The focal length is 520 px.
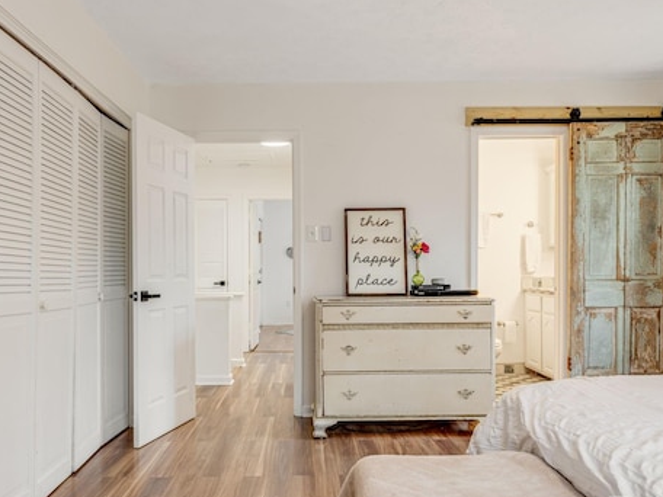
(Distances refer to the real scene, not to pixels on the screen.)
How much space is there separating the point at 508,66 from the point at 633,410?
111 inches

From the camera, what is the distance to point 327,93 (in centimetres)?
402

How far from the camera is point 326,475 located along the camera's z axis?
2.74 metres

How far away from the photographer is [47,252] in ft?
8.10

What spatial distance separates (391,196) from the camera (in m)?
4.01

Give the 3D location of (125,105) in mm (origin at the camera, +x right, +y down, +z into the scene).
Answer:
(-1388, -963, 3460)

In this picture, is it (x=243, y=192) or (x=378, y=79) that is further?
(x=243, y=192)

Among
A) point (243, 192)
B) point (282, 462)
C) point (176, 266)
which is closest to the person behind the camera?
point (282, 462)

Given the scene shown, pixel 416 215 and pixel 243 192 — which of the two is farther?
pixel 243 192

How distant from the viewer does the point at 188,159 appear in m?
3.82

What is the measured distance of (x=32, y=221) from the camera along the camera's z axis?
7.62ft

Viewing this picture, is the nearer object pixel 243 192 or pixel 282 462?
pixel 282 462

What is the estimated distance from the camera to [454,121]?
406cm

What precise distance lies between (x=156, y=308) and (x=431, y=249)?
6.74 feet

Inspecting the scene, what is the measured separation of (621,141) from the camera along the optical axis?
13.3 feet

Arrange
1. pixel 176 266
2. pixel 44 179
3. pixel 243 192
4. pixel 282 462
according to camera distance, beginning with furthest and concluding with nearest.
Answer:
pixel 243 192, pixel 176 266, pixel 282 462, pixel 44 179

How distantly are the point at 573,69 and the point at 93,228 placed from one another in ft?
11.3

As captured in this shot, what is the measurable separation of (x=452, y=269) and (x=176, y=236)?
2.06m

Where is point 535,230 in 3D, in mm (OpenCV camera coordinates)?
(2152, -186, 5715)

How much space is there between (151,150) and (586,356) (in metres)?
3.43

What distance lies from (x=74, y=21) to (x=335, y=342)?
2.41 m

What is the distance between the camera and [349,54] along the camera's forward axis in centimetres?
352

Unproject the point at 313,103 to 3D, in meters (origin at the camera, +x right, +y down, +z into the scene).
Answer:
(-0.15, -1.09, 4.00)
